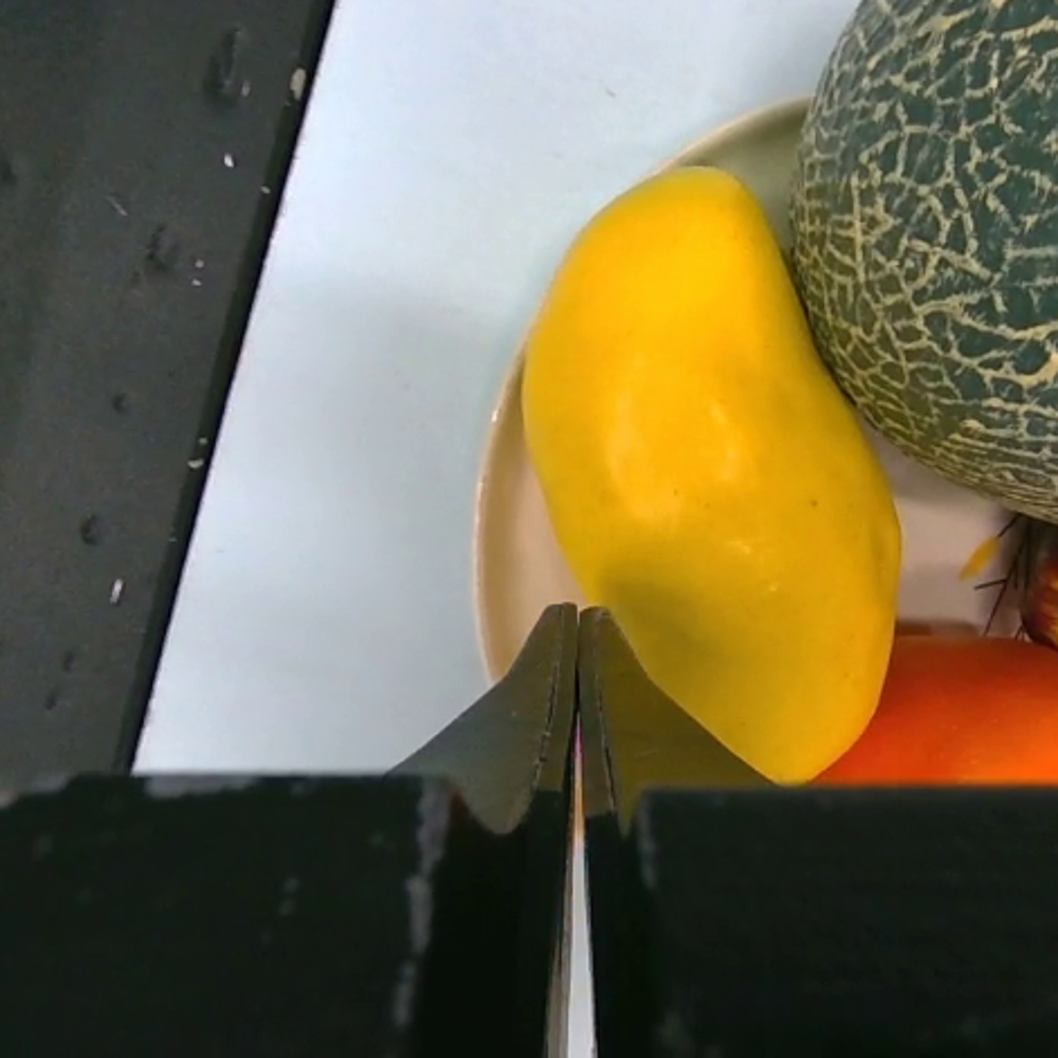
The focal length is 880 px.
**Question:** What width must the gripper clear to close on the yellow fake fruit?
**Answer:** I'd estimate 2.3 in.

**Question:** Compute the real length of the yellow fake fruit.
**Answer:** Best guess, 4.2 in.

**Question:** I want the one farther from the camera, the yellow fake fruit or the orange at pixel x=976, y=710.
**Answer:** The orange, I'd say.

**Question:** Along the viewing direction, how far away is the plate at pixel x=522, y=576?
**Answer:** Around 7.5 in.

